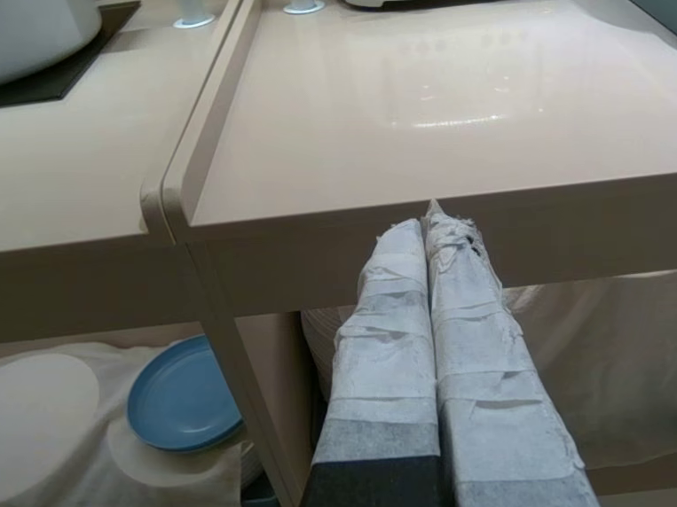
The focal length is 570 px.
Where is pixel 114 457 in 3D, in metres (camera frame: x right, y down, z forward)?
(-0.294, 0.270, 0.771)

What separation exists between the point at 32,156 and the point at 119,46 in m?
0.27

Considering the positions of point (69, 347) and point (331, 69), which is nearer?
point (331, 69)

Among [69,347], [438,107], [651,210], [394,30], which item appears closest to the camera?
[651,210]

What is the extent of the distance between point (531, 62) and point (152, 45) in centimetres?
46.4

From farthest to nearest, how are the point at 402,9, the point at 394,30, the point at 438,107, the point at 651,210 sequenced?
the point at 402,9 > the point at 394,30 > the point at 438,107 > the point at 651,210

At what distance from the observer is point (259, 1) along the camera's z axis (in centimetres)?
78.5

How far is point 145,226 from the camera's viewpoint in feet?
1.36

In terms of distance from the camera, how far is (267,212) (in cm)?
40.9

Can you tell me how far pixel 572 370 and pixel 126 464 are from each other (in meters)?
0.58

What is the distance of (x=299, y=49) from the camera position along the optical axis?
0.66m

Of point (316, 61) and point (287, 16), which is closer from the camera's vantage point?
point (316, 61)

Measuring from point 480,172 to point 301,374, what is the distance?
41.4 centimetres

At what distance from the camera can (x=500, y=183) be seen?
0.39 m

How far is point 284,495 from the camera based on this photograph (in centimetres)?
67.8

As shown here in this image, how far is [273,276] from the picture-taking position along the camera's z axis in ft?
1.46

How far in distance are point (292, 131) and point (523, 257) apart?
0.23 metres

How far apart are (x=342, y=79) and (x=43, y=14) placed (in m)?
0.36

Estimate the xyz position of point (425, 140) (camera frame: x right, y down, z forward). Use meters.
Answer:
(0.070, -0.091, 0.456)

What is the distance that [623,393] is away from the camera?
2.213 feet

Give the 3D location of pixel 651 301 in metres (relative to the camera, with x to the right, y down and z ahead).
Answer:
(0.345, 0.053, 0.606)

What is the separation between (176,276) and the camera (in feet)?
1.46

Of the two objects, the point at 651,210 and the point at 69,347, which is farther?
the point at 69,347
